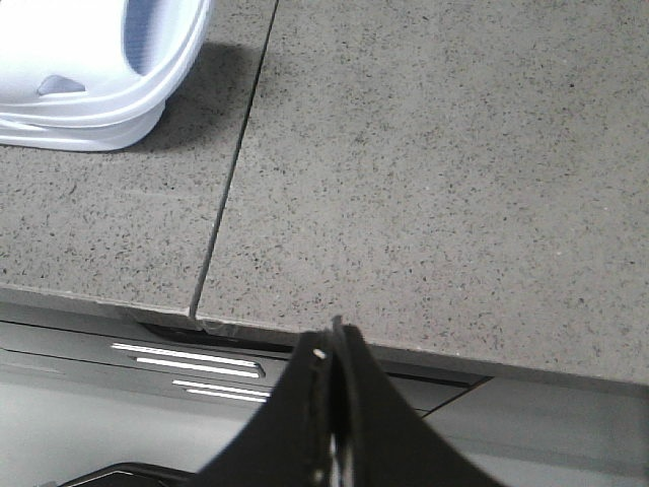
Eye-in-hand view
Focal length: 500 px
Depth to the surface at (430,278), please. Use a full sentence.
The scene depth at the surface at (430,278) is 31.2 centimetres.
How much distance lies between the surface at (186,473) and the surface at (537,190), point to point? Use a full sentence.
The 3D distance between the surface at (186,473) and the surface at (537,190) comes to 94.5 centimetres.
Depth reading at the surface at (512,277)? Use a full sentence.
The depth of the surface at (512,277) is 31.2 centimetres.
